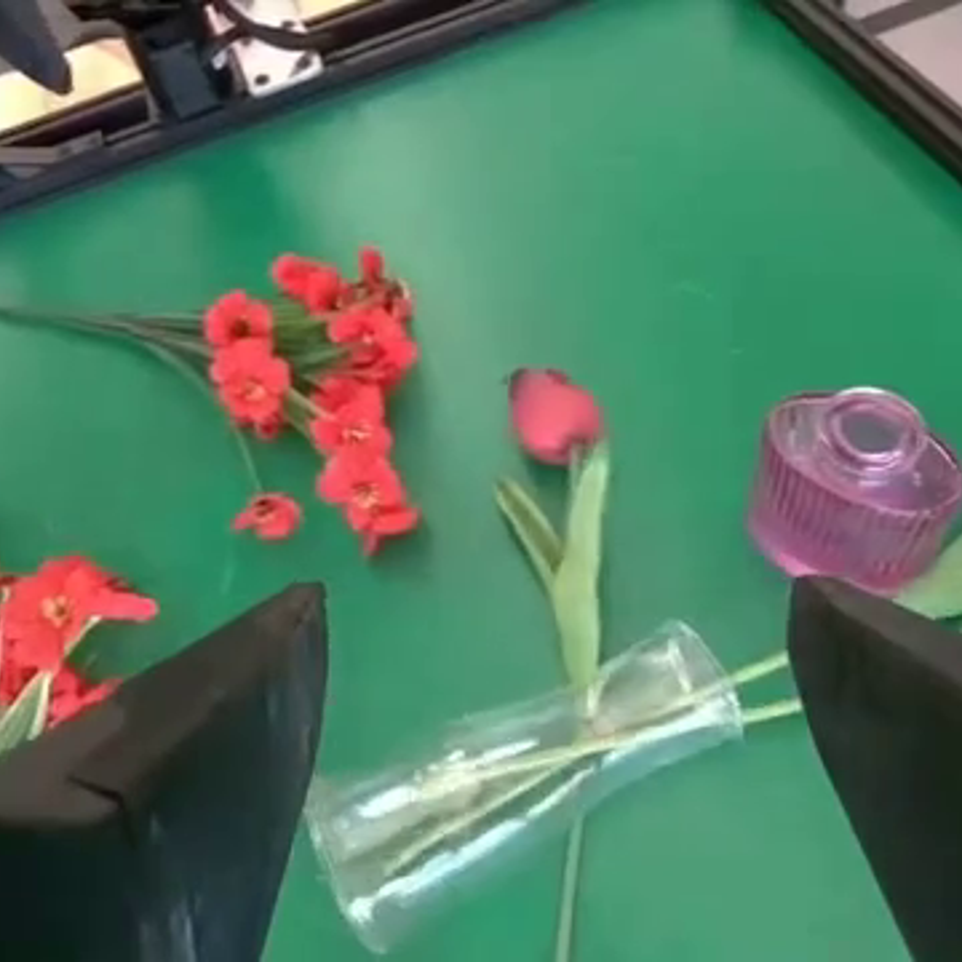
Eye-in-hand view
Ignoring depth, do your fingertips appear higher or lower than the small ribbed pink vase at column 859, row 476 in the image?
In the image, the fingertips appear lower than the small ribbed pink vase at column 859, row 476.
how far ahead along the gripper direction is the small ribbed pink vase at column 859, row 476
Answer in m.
0.178 meters ahead.
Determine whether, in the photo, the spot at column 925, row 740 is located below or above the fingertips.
In the photo, the spot at column 925, row 740 is below the fingertips.
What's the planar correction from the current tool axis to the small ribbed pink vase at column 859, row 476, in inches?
Shift 4.8 inches right and 1.7 inches down.
